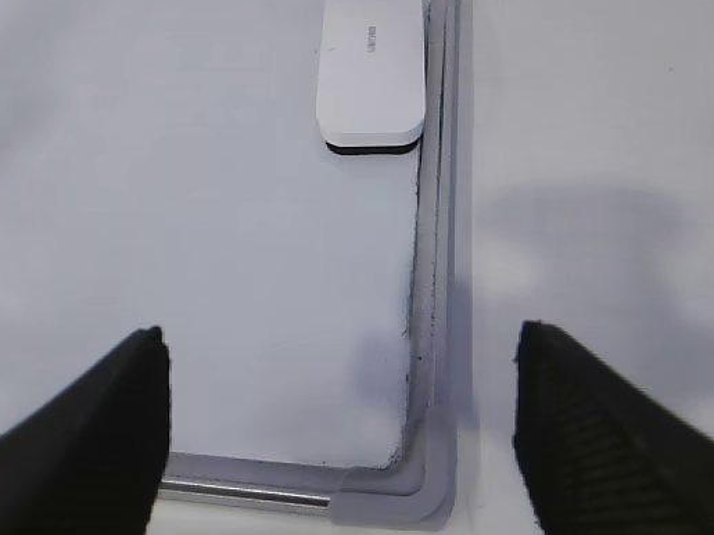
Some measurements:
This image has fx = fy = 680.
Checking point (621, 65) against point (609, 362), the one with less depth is point (609, 362).
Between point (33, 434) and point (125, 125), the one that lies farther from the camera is point (125, 125).
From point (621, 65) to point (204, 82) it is 27 centimeters.
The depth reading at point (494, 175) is 40 centimeters.
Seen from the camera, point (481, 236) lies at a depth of 37 centimeters.
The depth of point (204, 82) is 44 centimeters.
